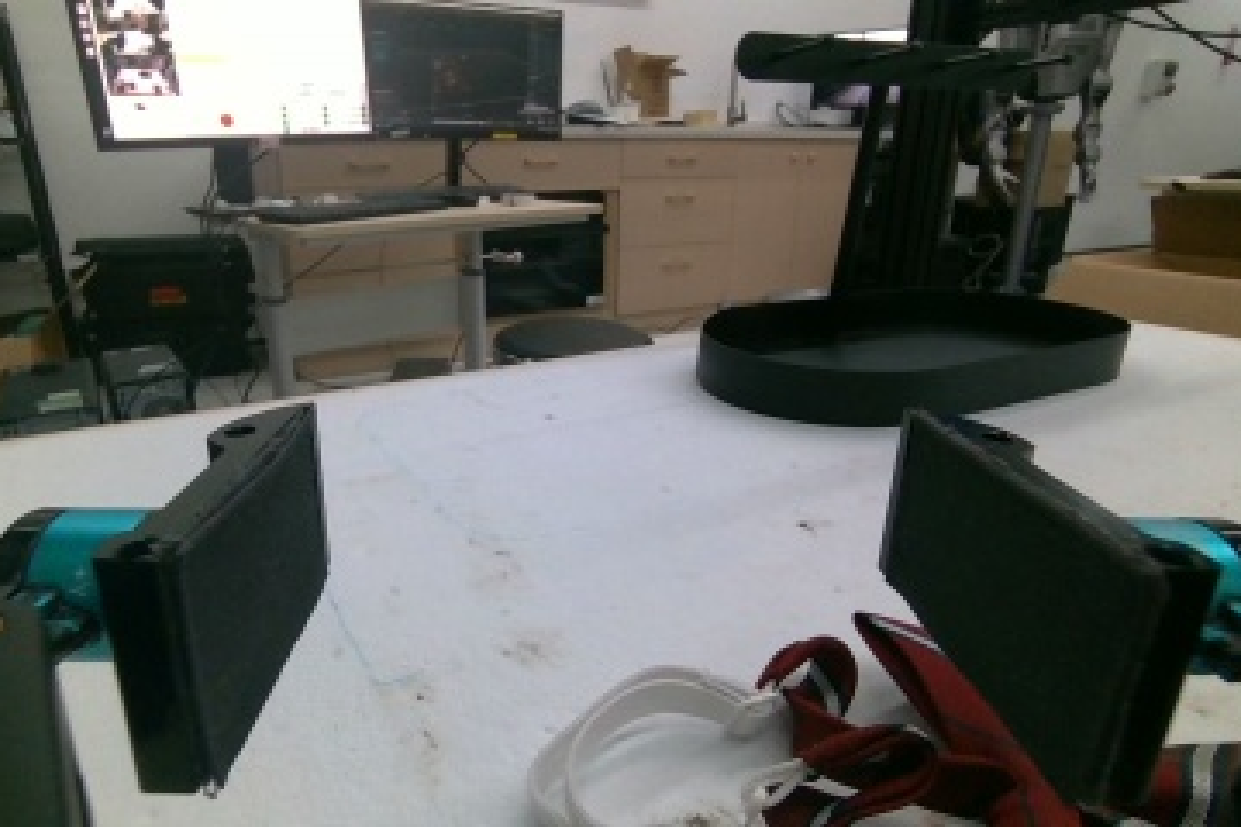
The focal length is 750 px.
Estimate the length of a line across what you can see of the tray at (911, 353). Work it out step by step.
Real size ≈ 25.8 cm
Opposite edges: (697, 375), (1126, 338)
Size in pixels = √((1126 − 697)² + (375 − 338)²) = 431 px
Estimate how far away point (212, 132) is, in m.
1.553
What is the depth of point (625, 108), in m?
3.154
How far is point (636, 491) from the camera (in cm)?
31.9
